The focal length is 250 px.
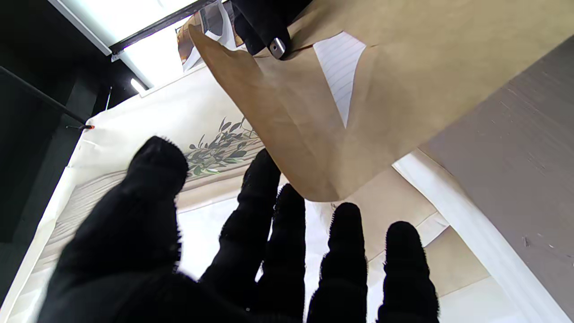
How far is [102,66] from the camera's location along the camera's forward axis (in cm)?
338.4

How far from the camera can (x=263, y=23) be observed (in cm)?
19.3

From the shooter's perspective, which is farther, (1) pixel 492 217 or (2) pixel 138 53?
(2) pixel 138 53

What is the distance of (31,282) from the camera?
60.5cm

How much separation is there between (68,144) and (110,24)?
1.84 m

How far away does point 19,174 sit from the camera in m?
1.98

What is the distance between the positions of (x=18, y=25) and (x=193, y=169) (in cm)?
339.6

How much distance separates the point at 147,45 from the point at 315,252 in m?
3.69

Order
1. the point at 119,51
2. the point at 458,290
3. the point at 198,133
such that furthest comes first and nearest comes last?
1. the point at 119,51
2. the point at 198,133
3. the point at 458,290

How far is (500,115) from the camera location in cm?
33.0

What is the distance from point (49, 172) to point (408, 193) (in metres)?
2.56

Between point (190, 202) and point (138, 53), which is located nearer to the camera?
point (190, 202)

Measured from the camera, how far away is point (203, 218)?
0.60 m

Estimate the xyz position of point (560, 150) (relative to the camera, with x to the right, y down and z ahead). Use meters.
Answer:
(0.315, -0.017, 0.266)

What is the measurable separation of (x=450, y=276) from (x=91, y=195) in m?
0.98

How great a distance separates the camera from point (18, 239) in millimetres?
1635

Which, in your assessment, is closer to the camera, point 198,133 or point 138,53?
point 198,133

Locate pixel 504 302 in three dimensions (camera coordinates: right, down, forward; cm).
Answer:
(33.7, 20.1, 35.6)

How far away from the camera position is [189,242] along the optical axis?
1.826 ft

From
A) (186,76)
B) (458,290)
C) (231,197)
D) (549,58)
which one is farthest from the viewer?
(186,76)

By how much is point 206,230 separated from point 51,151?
7.759 ft

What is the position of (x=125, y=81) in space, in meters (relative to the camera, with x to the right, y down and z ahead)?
(-2.183, -1.206, 3.490)

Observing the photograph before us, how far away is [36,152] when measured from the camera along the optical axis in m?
2.11
